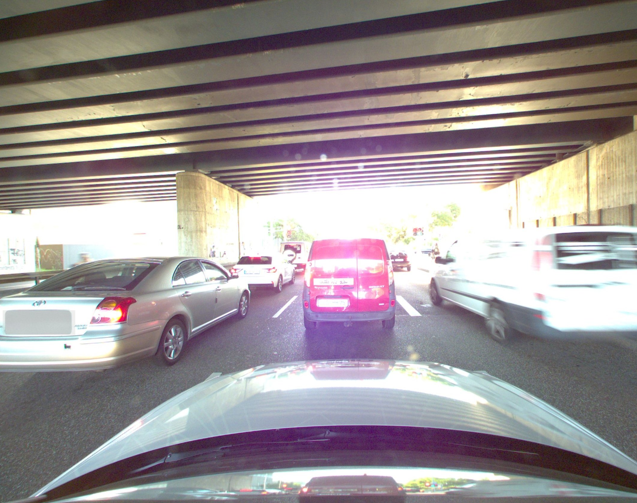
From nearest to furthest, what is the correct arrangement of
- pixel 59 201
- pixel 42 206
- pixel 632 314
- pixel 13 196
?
pixel 632 314
pixel 13 196
pixel 59 201
pixel 42 206

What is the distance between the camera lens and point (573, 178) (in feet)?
32.7

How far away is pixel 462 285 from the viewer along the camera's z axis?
575 centimetres

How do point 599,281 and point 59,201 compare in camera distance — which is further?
point 59,201

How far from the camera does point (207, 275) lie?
5.27 metres

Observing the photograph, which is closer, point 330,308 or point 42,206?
point 330,308

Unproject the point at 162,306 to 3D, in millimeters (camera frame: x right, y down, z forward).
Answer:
(-1961, 688, 3893)

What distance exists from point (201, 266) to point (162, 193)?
17073mm

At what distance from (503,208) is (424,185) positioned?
4.78 meters

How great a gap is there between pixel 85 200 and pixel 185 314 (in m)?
22.6

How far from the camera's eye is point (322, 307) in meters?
5.18

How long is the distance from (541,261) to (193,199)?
12.8 metres

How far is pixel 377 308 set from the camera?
5143 mm

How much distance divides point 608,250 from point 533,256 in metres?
0.79

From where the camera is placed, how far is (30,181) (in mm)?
15982

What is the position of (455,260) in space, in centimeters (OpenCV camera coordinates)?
(331, 21, 669)

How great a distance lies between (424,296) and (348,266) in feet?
15.2

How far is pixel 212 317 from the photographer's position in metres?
5.27

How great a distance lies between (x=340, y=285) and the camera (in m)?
5.18

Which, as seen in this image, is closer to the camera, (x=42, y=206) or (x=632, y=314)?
(x=632, y=314)

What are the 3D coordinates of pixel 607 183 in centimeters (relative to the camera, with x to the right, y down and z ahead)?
(944, -220, 856)

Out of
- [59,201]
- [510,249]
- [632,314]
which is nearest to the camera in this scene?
[632,314]

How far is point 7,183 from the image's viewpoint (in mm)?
16280
